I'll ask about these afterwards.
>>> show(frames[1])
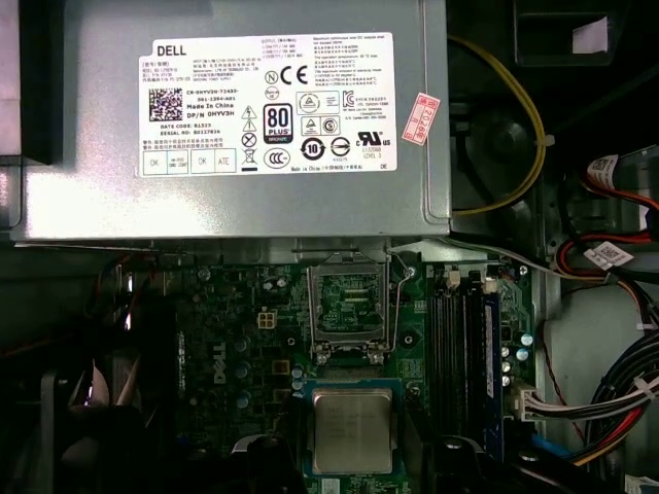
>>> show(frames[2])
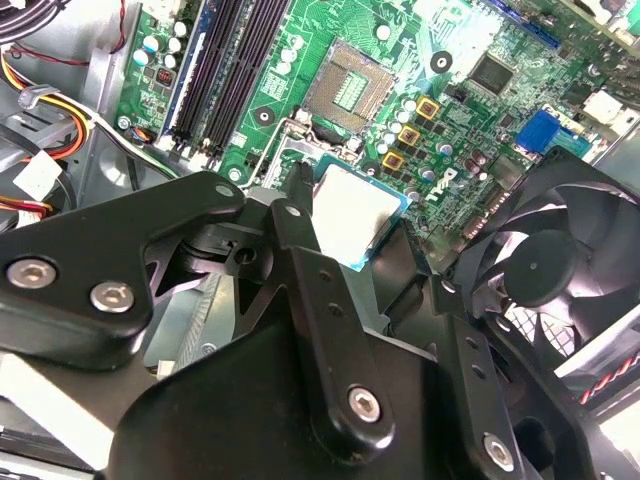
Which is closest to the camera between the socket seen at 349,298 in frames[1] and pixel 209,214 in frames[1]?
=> pixel 209,214 in frames[1]
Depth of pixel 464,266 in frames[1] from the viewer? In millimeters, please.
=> 262
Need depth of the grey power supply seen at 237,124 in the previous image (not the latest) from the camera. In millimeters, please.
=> 122
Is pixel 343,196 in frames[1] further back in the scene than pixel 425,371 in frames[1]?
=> no
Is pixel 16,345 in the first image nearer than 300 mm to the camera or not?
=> yes
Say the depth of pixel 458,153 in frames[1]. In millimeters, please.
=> 273
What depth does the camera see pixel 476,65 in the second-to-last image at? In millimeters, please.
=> 213
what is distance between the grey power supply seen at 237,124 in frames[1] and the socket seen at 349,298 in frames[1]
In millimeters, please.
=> 161
